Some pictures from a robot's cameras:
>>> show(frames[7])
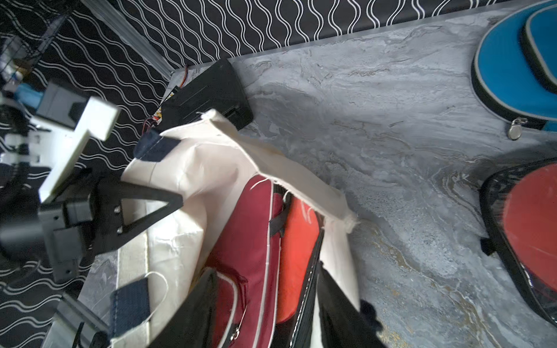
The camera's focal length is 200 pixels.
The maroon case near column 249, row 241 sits 29.0 cm from the camera.
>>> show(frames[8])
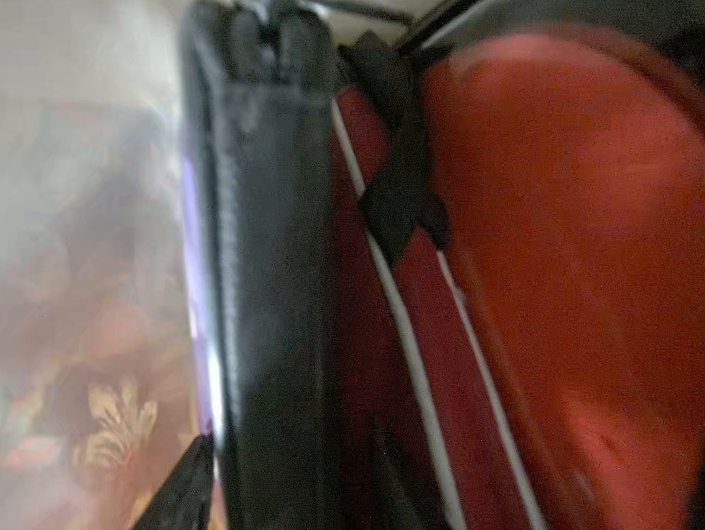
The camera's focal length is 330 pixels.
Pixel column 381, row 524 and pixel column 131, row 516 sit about 11.4 cm from each other.
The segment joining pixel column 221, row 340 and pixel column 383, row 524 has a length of 5.8 cm.
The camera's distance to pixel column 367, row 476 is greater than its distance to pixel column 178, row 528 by 3.3 cm.
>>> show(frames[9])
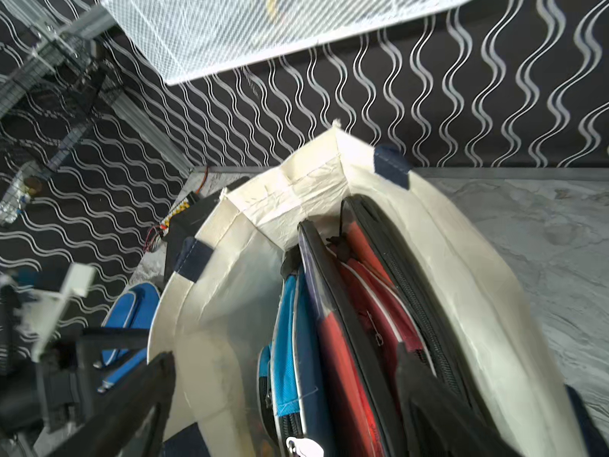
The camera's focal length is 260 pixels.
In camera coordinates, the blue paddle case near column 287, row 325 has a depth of 25.9 cm.
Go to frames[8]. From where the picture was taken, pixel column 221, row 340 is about 7.8 cm away.
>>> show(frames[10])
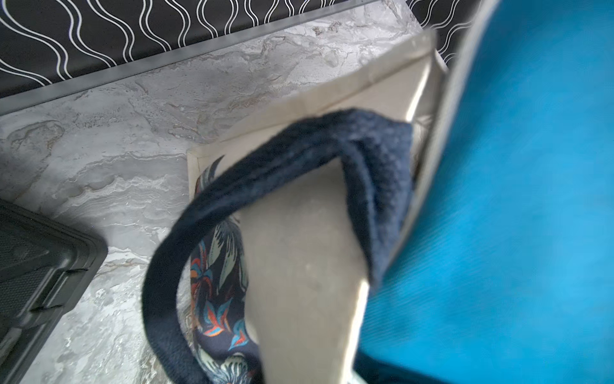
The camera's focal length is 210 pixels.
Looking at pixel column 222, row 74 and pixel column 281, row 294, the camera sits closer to pixel column 281, row 294.
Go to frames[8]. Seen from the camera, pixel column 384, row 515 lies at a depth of 8.5 cm.
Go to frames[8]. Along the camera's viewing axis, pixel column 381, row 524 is 8.6 cm out.
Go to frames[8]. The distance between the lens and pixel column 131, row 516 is 12.7 cm.
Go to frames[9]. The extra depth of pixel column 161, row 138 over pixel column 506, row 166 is 27.9 cm.
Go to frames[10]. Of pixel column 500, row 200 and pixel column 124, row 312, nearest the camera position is pixel column 500, row 200.
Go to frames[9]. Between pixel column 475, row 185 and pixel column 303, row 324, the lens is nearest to pixel column 303, row 324.
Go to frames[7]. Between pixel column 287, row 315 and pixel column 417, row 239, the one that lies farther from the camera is pixel column 417, row 239.
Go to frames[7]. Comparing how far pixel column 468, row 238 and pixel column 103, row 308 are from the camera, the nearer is pixel column 468, row 238.
